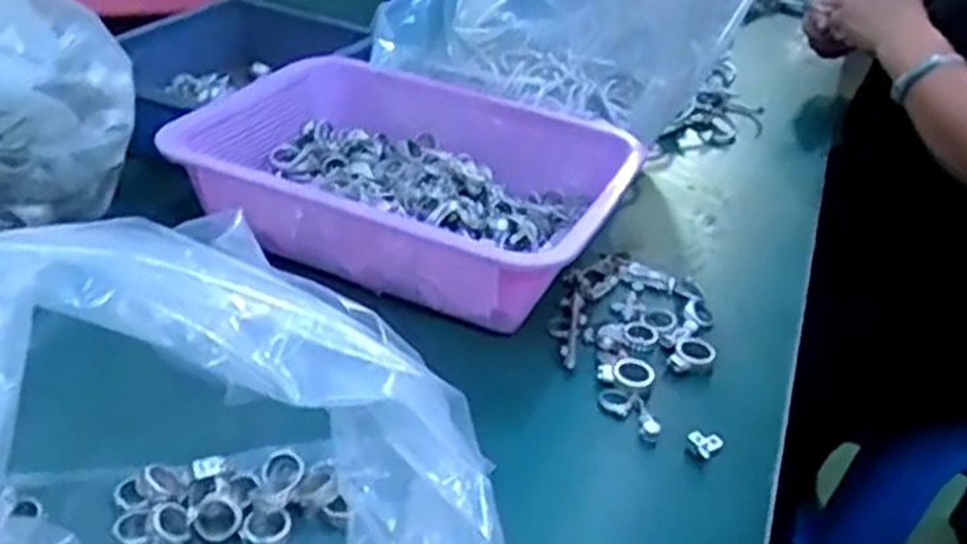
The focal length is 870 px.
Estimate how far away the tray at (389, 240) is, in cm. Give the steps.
Edge pixels: (172, 120), (577, 256)
Real size ≈ 31.1 cm
Apparent size = √((577 − 172)² + (256 − 120)²) = 427 px
Depth = focal length × real size / apparent size = 870 × 31.1 / 427 = 63.4 cm
